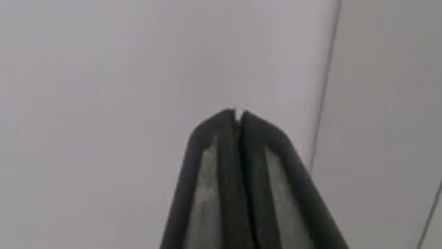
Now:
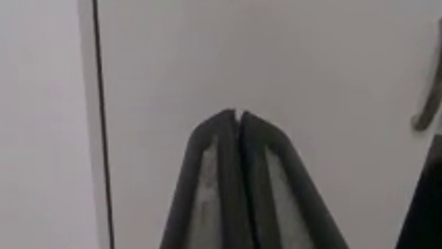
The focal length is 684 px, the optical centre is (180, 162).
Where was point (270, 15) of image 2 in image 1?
out of view
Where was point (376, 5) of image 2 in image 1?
out of view
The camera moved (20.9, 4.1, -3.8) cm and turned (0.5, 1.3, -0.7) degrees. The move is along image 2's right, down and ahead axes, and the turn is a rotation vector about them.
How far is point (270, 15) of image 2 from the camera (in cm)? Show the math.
Match in image 1: out of view, so can't triangulate
Depth ≈ 41.7 cm
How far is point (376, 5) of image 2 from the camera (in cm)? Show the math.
Match in image 1: out of view, so can't triangulate
Depth ≈ 41.8 cm
